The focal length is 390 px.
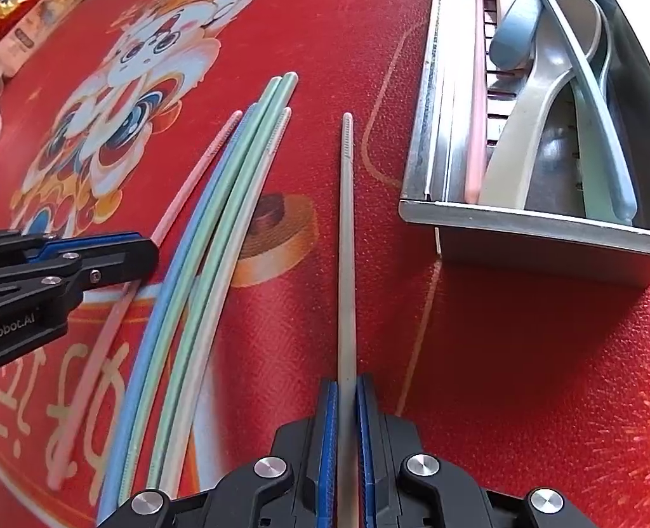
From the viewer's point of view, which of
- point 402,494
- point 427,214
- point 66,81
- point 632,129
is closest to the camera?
point 402,494

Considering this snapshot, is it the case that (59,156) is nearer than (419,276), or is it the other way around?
(419,276)

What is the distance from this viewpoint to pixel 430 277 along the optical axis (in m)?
0.133

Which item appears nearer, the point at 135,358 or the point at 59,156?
the point at 135,358

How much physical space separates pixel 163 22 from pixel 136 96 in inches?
5.09

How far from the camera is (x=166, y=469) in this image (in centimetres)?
13.2

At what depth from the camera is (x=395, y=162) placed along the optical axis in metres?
0.158

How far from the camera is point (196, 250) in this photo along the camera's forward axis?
166mm

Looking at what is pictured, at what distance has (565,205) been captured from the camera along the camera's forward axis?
0.413 feet

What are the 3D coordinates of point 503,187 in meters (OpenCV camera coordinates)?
(0.059, -0.027, 0.120)

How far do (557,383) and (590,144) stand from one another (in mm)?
86

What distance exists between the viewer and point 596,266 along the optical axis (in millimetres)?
103

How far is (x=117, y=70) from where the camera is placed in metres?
0.302

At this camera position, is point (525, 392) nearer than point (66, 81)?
Yes

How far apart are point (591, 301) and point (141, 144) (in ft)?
0.834

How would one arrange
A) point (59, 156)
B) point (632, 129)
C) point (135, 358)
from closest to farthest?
1. point (632, 129)
2. point (135, 358)
3. point (59, 156)

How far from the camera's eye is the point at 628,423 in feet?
0.298

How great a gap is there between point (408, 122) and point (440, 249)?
71mm

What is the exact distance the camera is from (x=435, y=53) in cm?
12.2

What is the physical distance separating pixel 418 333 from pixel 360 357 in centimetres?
2.1

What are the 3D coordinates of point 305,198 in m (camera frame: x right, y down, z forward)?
(-0.008, -0.027, 0.164)

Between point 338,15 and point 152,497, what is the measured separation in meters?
0.264

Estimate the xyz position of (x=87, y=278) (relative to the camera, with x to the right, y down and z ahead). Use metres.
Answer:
(-0.092, 0.004, 0.133)
